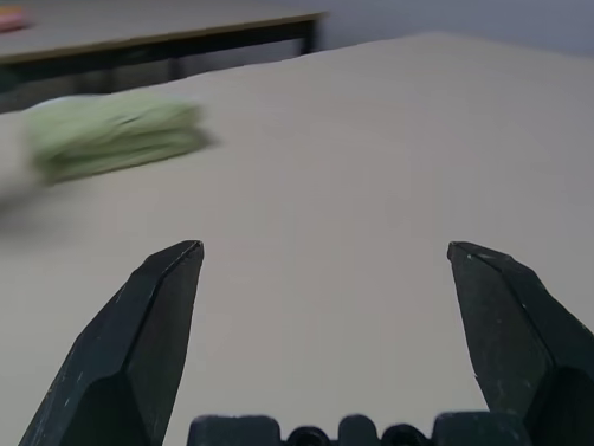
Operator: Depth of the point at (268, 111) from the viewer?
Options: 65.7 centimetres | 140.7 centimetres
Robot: 65.7 centimetres
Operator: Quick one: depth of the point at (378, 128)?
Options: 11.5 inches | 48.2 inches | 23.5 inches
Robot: 23.5 inches
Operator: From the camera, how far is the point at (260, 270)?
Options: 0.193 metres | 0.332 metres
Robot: 0.332 metres
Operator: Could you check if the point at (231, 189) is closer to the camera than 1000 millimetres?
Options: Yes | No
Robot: Yes
